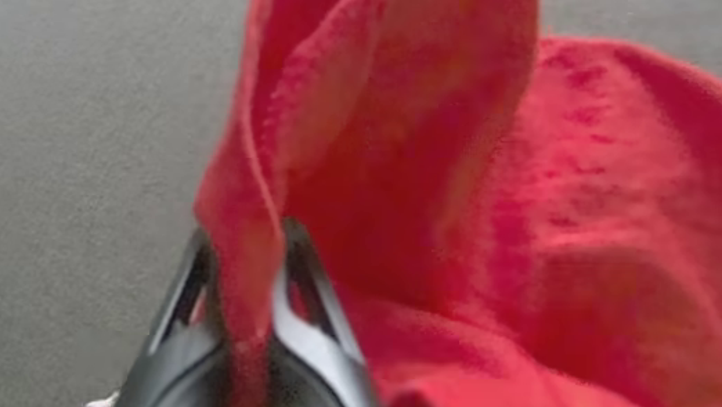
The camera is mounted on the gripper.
1. Judge whether the point at (487, 96) lies more than 6 cm away from the camera. Return a boolean.
True
2. Distance of the garment at (461, 180) from the lens (cm)?
13.5
3. What's the range from the camera to the point at (596, 215) (cm)?
16.8
4. The point at (152, 151) or the point at (524, 28), farther from camera?
point at (152, 151)
5. Guess how far the point at (82, 258) is from the lens. Report lengths in cm.
28.8
